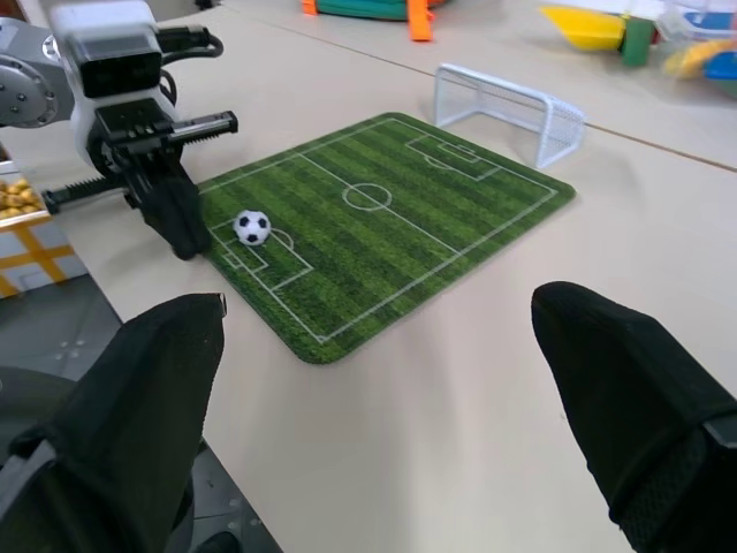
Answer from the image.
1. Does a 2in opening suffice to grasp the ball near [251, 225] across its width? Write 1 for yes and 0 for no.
1
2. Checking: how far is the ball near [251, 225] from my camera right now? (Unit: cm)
28.1cm or so.
